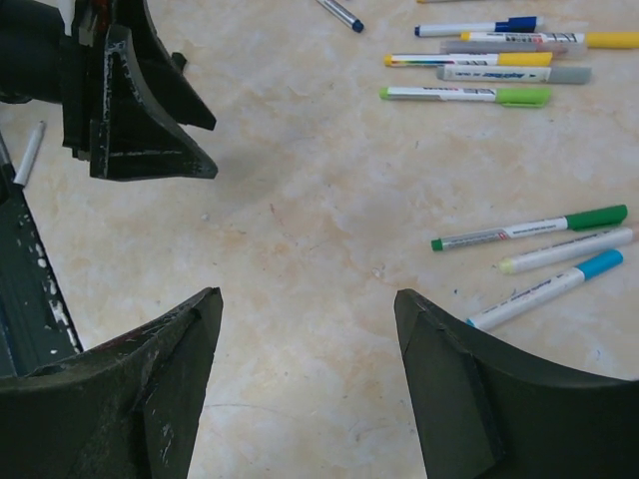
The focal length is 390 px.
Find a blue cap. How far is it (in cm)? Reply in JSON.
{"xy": [599, 263], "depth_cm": 27.8}
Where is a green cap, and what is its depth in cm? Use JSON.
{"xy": [594, 216], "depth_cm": 28.8}
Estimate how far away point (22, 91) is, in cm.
23.0
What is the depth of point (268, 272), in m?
0.344
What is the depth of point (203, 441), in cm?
31.7
